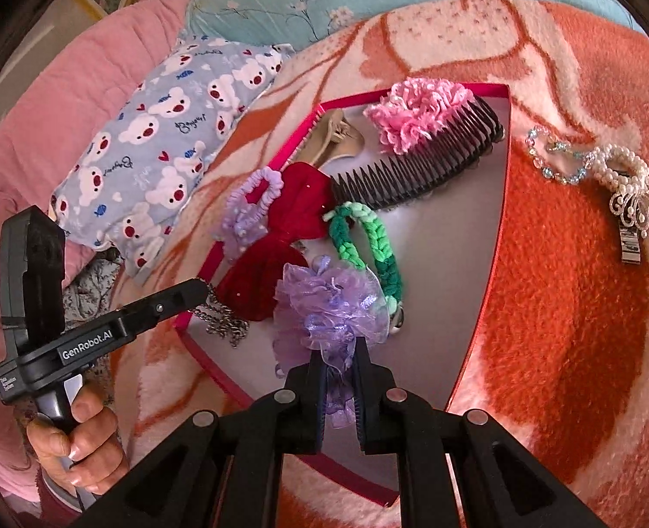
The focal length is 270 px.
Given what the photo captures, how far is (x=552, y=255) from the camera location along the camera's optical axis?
4.46 inches

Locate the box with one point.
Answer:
[495,219]

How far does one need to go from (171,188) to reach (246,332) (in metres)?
0.333

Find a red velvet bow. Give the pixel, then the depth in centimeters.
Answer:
(288,220), 19.9 centimeters

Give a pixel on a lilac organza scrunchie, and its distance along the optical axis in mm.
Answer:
(327, 312), 111 mm

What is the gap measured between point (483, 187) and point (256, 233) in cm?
16.4

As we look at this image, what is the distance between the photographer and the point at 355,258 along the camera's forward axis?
0.157 metres

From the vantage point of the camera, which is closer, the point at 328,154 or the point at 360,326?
the point at 360,326

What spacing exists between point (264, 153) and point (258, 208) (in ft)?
0.605

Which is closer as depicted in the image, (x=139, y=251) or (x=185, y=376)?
(x=185, y=376)

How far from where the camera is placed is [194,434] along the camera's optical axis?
2.30 inches

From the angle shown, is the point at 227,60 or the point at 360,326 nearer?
the point at 360,326

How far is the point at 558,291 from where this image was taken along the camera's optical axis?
0.342ft

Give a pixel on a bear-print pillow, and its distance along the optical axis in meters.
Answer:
[158, 142], 0.347 meters

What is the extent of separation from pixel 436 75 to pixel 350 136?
0.140 metres

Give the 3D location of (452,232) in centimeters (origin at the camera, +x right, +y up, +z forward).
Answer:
(7.5, 1.9, 14.3)

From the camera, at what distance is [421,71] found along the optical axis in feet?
0.791

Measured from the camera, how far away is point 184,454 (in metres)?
0.053

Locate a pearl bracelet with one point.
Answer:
(625, 181)

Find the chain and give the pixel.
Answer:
(225, 321)

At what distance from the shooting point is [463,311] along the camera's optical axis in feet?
0.396

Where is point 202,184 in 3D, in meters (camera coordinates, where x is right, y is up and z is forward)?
(-0.215, 0.142, 0.421)

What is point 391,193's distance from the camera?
0.171 meters
